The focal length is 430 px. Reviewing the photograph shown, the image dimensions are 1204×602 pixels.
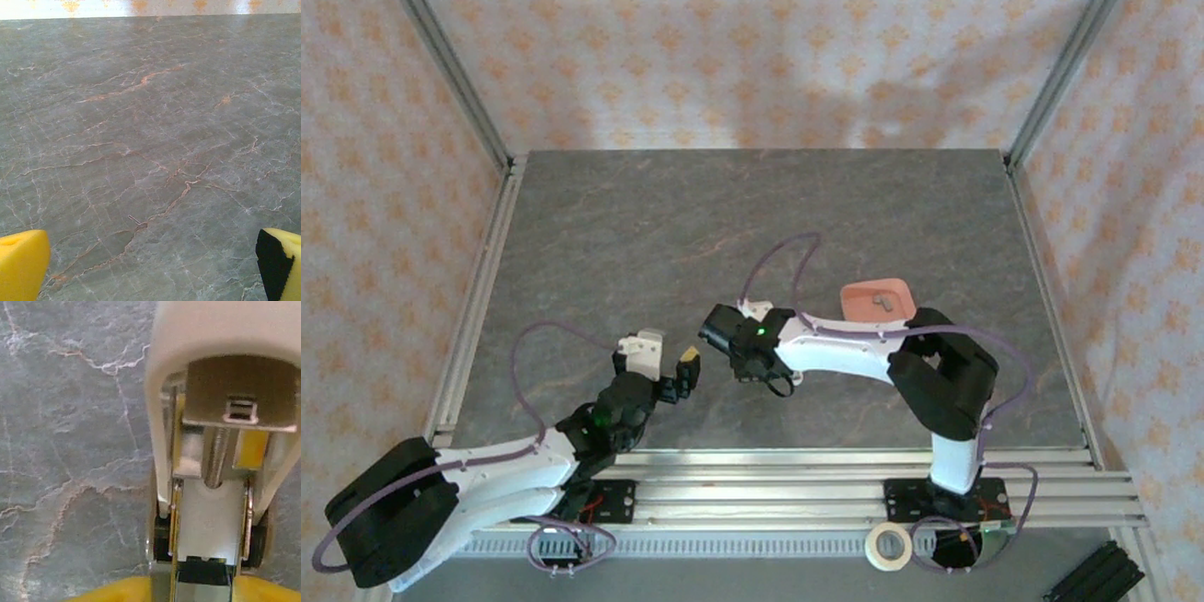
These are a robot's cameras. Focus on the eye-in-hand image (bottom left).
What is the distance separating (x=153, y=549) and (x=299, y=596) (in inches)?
1.29

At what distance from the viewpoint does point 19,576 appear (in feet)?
0.397

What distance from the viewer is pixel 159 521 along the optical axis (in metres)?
0.095

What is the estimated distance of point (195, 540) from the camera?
9.5 centimetres

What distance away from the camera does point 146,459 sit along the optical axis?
11.3 cm

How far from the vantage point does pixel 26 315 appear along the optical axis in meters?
0.112

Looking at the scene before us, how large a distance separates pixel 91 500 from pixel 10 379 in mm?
38

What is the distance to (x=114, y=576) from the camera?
118 mm

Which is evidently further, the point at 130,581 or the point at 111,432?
the point at 111,432

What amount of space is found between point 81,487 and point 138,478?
0.015 meters

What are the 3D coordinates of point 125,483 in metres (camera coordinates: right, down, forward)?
(-0.006, 0.008, 0.115)

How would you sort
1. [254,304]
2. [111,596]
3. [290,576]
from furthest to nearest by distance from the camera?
[290,576] > [111,596] > [254,304]

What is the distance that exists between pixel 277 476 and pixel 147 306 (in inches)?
2.40

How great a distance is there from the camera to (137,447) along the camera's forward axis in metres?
0.113

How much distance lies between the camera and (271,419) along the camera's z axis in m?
0.047

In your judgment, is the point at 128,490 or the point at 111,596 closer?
the point at 111,596

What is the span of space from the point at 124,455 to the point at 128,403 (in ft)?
0.045

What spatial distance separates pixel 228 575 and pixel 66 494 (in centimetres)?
4.8

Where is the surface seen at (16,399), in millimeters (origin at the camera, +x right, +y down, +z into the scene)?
(-35, -14, 115)

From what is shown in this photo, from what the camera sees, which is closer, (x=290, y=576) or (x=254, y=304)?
(x=254, y=304)

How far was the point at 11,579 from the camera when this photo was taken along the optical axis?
0.398 feet

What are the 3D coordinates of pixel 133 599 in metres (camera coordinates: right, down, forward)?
(-0.003, 0.027, 0.080)

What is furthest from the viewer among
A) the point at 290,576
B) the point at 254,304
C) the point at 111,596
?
the point at 290,576
